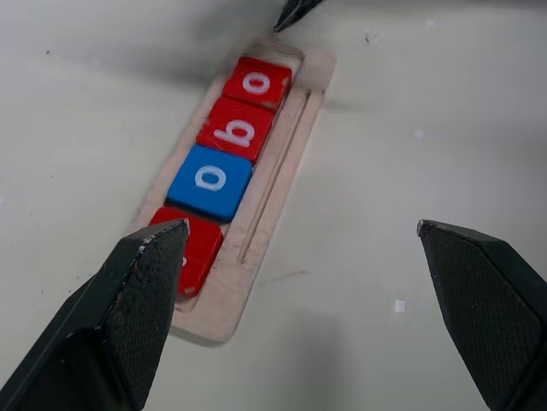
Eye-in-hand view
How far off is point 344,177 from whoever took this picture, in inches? The depth is 6.6 in.
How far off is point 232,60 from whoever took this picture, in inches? The depth is 7.8 in.
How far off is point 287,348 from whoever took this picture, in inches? The depth is 5.2 in.
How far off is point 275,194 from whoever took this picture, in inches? The depth is 6.2 in.
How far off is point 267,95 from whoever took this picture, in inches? The depth is 7.0 in.
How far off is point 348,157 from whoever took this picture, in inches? The depth is 6.8 in.
